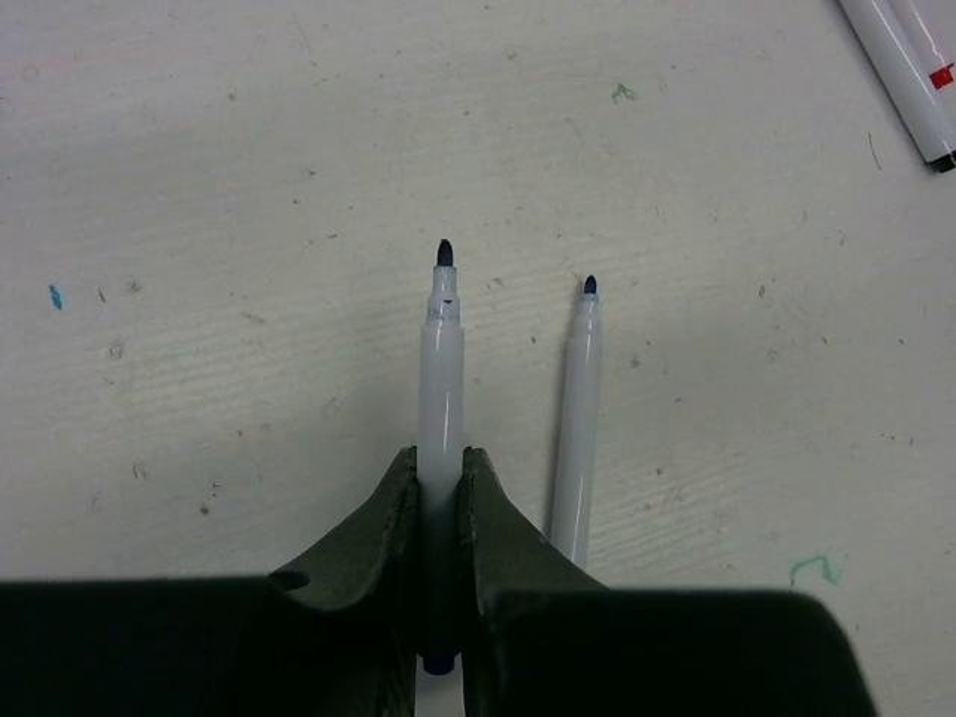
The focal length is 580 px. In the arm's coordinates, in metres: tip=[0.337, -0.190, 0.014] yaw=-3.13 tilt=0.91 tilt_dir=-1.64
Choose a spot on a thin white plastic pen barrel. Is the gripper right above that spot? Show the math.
Thin white plastic pen barrel: at (442, 336)
Where the gripper would land: (454, 459)
Offset right in the picture ≈ -0.005 m
Offset up in the picture ≈ 0.027 m
Picture right, in the arm's axes = (cos(yaw), sin(yaw)) = (cos(-3.13), sin(-3.13)) = (-1.000, -0.012)
Picture up, in the arm's axes = (-sin(yaw), cos(yaw)) = (0.012, -1.000)
Move = offset right × picture right + offset up × picture up = -0.005 × (-1.000, -0.012) + 0.027 × (0.012, -1.000) = (0.005, -0.027) m
Target = tip + move = (0.337, -0.190) + (0.005, -0.027) = (0.342, -0.217) m
Length of the move = √(0.005² + (-0.027)²) = 0.027 m
Lined up (within 0.02 m)? 0.027 ≥ 0.02, so no
